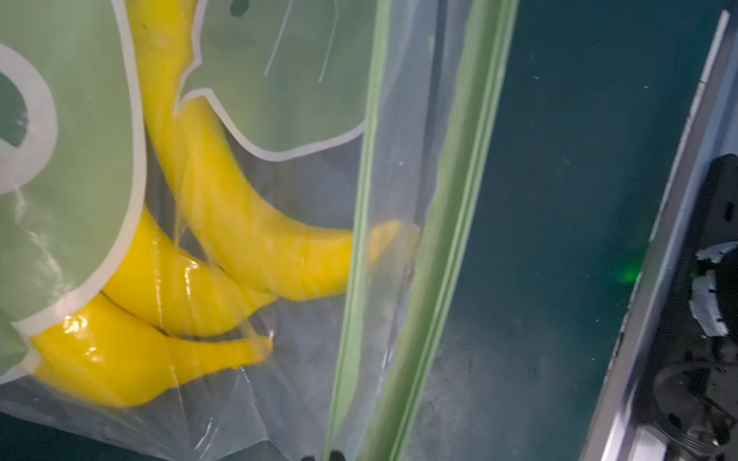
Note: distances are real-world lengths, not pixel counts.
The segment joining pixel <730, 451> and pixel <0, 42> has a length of 16 inches.
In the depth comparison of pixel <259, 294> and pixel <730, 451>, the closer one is pixel <259, 294>.
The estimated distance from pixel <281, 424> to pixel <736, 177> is 14 inches.
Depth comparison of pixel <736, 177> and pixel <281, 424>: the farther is pixel <736, 177>.
